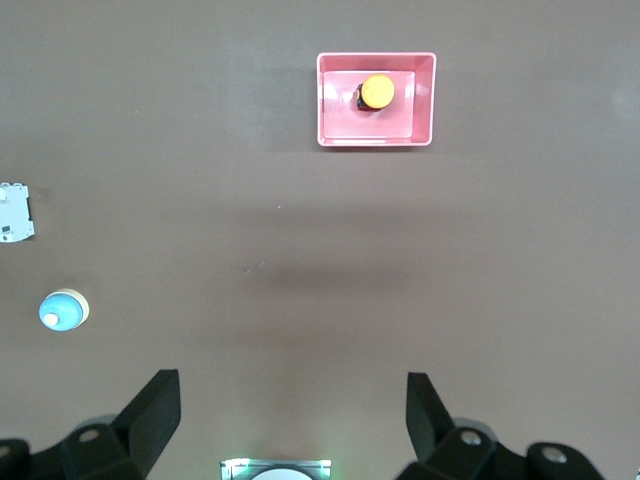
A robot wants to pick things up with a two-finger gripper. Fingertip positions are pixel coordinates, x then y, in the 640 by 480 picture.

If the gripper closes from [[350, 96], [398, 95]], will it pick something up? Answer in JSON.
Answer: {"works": true}

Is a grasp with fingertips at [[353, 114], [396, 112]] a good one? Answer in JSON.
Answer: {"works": false, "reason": "slips"}

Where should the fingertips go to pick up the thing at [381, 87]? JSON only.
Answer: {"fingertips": [[360, 74], [388, 113]]}

